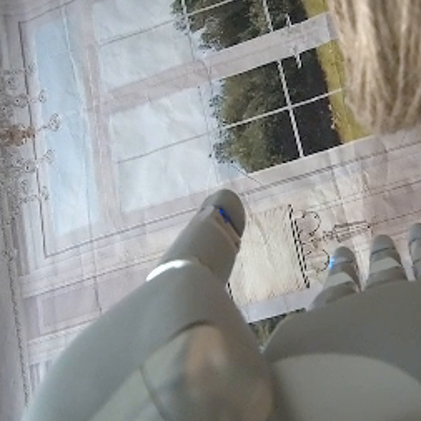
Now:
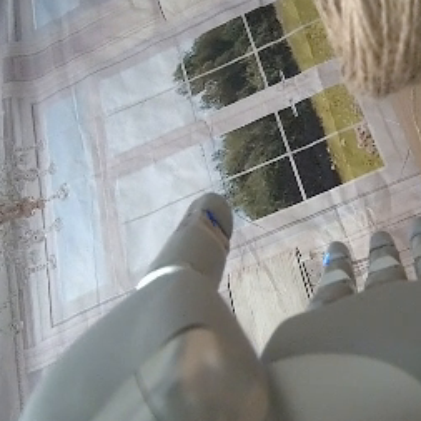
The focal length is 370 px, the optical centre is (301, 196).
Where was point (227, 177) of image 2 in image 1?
[224, 125]
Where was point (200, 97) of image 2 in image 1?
[199, 34]
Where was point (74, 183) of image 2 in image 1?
[65, 115]
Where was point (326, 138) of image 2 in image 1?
[329, 95]
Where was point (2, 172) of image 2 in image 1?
out of view
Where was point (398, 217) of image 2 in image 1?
[394, 184]
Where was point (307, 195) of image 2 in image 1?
[304, 152]
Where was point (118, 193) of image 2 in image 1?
[112, 131]
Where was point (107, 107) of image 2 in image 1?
[100, 35]
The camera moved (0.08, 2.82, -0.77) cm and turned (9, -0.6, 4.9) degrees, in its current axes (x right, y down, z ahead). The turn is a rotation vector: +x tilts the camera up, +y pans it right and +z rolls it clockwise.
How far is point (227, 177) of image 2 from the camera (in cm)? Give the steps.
Match in image 1: (224, 125)
Lens distortion: small, but non-square pixels can throw off triangulation
Estimated depth: about 57.9 cm
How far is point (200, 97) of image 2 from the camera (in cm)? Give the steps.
Match in image 1: (199, 34)
Lens distortion: small, but non-square pixels can throw off triangulation
Estimated depth: about 62.8 cm
